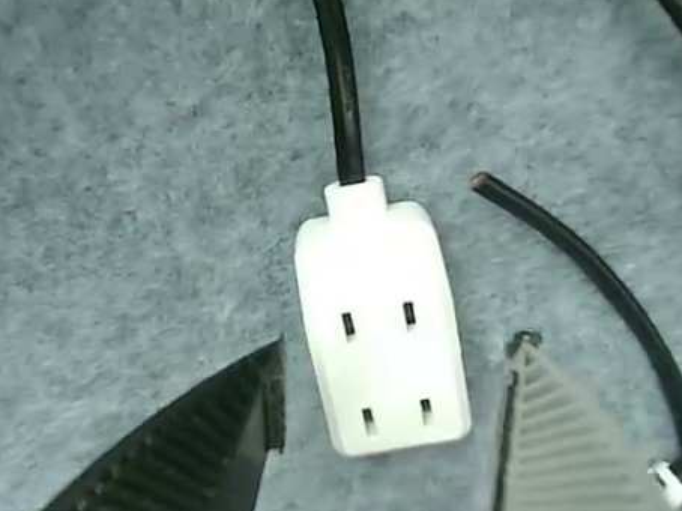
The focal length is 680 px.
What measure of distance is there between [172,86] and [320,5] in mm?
34

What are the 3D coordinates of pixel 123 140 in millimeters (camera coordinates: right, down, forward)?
(-45, -24, 140)

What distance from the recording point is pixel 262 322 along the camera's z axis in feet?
0.505

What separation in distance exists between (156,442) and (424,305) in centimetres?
5.6

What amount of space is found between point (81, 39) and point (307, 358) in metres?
0.083

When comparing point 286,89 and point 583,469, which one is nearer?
point 583,469

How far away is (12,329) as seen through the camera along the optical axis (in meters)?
0.158

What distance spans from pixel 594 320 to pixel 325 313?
0.061 m

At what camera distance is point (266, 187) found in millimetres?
142

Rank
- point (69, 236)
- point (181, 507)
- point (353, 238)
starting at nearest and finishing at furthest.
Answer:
1. point (181, 507)
2. point (353, 238)
3. point (69, 236)

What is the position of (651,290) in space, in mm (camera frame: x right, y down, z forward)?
(65, 7, 147)

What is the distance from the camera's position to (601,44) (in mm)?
130

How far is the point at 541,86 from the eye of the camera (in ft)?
0.437

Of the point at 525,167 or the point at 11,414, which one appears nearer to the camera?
the point at 525,167

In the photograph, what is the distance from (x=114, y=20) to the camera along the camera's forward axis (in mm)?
132

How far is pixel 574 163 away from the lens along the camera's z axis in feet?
0.453

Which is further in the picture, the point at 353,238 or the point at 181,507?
the point at 353,238

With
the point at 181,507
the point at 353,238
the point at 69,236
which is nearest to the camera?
the point at 181,507

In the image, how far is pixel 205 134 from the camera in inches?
5.45

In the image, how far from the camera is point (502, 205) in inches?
5.35

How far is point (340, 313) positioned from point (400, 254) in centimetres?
1.6

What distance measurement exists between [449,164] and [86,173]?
0.077m

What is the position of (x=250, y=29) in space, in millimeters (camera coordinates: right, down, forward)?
(-18, -44, 131)
